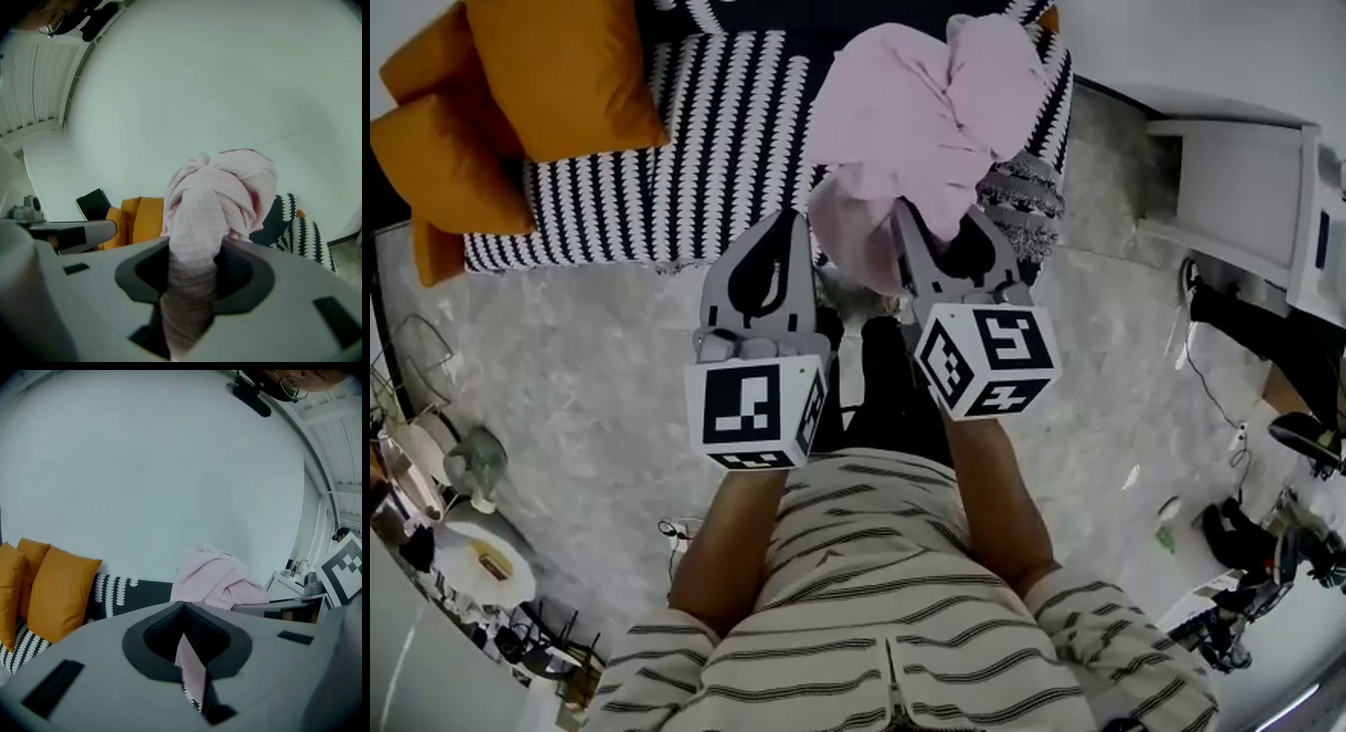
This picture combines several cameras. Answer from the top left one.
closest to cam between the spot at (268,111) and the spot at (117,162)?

the spot at (268,111)

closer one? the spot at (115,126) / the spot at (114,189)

the spot at (115,126)

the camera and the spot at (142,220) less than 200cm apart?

yes

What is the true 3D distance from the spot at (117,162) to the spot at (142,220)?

approximately 62.9cm

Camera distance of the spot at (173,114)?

approximately 56.0cm

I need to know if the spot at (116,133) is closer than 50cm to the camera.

no

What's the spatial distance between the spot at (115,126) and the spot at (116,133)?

approximately 5.9cm

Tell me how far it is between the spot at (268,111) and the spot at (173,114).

approximately 49.1cm

